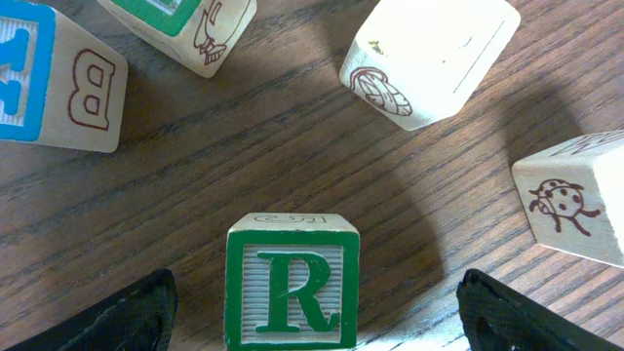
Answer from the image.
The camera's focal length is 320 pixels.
Scanning this photo from bottom to top, which do you reach first, the pale block near <568, 178> or the green-edged block near <293, 252>? Answer: the green-edged block
If this photo were flipped upside down, would the green-edged block near <293, 252> appear above the pale block near <568, 178>? Answer: yes
Which way should the gripper move sideways to bump into the pale block near <568, 178>, right or left, from the camera's view? Answer: right
Would moving the pale block near <568, 178> a bit to the left, as the camera sees it, bring it sideways closer to the green-edged block near <293, 252>? Answer: yes
